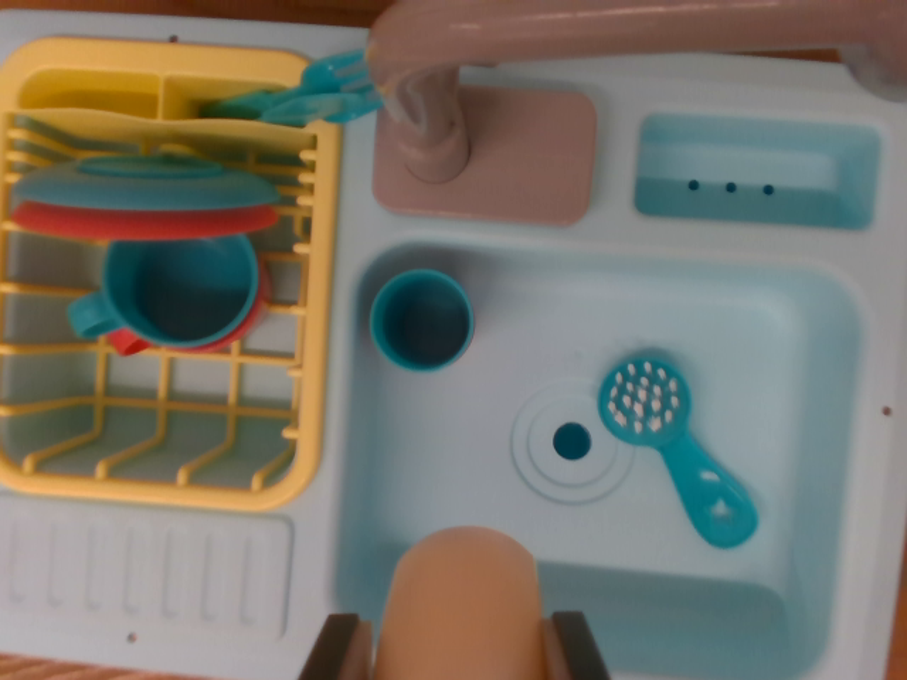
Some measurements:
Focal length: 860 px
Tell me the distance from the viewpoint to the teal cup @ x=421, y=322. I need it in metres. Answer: 0.40 m
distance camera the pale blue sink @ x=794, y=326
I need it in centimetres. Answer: 40 cm
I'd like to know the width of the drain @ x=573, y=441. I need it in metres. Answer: 0.02 m
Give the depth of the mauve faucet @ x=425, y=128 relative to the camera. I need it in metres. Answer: 0.26 m
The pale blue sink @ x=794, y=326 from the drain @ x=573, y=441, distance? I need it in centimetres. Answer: 11 cm
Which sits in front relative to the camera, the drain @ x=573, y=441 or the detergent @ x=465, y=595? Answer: the detergent
